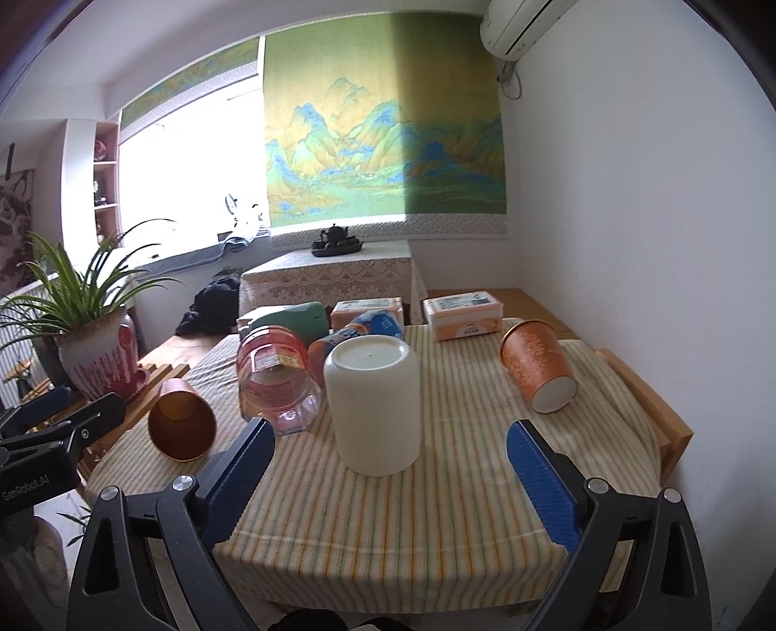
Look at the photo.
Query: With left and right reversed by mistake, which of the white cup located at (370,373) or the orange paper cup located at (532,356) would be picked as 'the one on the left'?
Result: the orange paper cup
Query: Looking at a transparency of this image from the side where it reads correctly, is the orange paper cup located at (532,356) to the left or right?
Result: right
